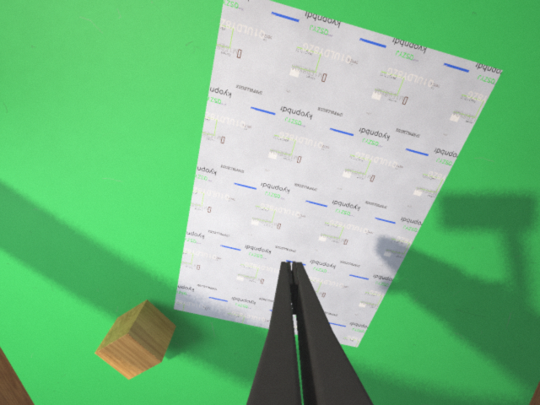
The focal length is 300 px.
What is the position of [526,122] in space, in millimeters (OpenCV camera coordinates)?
(203, -63, 234)

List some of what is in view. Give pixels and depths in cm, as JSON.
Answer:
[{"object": "block", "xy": [137, 340], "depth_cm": 27.8}]

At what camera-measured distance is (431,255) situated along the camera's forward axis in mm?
285

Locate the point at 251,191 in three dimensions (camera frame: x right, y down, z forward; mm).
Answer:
(-17, -9, 263)

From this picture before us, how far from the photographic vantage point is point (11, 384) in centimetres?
135.7

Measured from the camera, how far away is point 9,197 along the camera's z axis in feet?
0.886

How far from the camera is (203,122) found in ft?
0.787

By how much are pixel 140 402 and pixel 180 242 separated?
10.11 inches

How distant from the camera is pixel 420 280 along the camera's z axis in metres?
0.297

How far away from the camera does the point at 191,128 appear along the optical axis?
0.793 ft

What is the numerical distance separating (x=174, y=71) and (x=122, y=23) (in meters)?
0.046

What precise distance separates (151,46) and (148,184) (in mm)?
110

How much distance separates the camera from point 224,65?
22.2 centimetres

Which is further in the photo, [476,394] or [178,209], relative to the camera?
[476,394]

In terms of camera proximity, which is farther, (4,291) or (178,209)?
(4,291)

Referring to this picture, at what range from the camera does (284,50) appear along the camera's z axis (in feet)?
0.713

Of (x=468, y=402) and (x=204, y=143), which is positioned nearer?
(x=204, y=143)

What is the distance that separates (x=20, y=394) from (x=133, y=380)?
5.184 feet
